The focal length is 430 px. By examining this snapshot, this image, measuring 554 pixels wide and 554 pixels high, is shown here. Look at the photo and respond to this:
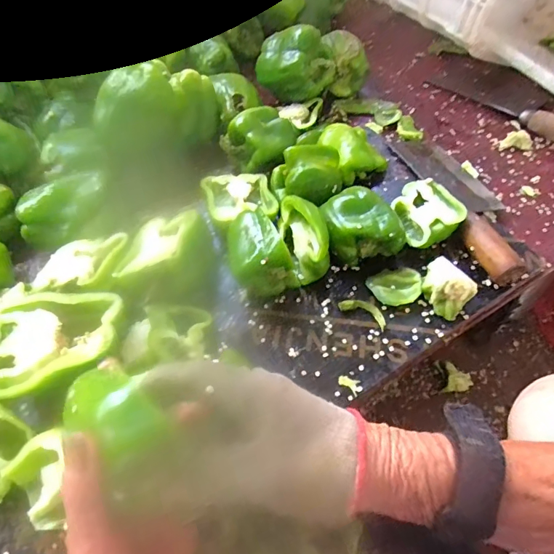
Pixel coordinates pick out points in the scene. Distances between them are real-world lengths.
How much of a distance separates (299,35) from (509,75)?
34.8cm

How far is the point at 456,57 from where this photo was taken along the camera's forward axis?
76.1cm

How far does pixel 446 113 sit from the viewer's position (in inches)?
25.71

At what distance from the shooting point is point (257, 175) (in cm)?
52.5

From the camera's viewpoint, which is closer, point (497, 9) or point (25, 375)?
point (25, 375)

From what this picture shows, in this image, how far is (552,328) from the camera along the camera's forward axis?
81.5 centimetres

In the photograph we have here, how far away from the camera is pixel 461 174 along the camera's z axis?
55.7 centimetres

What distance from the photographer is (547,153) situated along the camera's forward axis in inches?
23.12

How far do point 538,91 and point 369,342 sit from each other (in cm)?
51.4

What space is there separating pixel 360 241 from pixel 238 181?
6.93 inches

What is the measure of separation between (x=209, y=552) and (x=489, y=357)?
1.951ft

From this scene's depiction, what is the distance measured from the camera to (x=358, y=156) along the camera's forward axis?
1.677 ft

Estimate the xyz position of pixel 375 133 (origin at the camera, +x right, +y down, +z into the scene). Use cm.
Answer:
(13.7, -20.0, 60.2)

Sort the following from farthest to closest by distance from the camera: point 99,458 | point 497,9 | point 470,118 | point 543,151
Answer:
point 497,9, point 470,118, point 543,151, point 99,458

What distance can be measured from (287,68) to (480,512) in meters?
0.574

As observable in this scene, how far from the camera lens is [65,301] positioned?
38.8cm

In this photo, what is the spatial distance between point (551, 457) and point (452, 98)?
0.629 metres

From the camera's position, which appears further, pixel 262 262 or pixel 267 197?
pixel 267 197

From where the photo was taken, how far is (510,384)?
2.577 ft

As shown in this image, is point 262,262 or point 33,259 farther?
point 33,259

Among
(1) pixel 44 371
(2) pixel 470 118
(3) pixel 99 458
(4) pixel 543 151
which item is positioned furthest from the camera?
(2) pixel 470 118

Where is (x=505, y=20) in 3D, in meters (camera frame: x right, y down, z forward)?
(0.432, -0.484, 0.817)

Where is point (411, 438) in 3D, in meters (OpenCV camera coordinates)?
(0.070, 0.084, 0.226)
